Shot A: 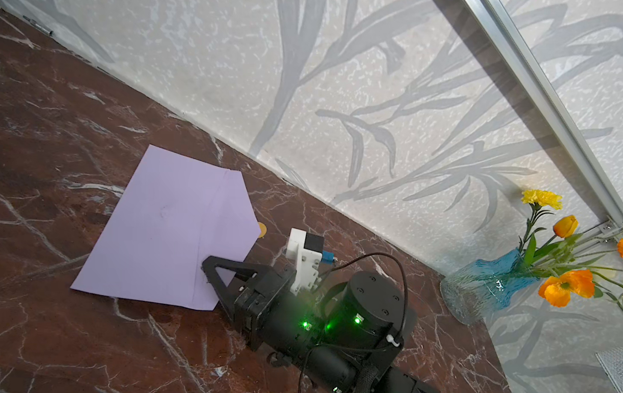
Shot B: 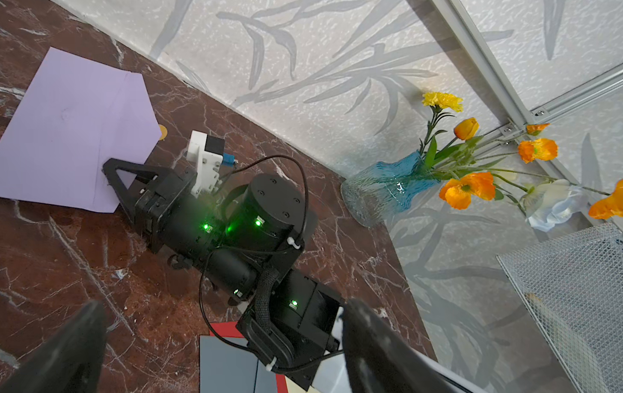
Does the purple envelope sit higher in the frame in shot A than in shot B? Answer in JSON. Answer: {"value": "no"}
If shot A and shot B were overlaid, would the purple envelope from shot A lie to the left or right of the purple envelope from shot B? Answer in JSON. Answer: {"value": "right"}
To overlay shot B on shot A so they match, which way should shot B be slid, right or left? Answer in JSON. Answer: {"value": "right"}
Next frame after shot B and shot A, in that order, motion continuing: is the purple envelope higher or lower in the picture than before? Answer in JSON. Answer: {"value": "lower"}
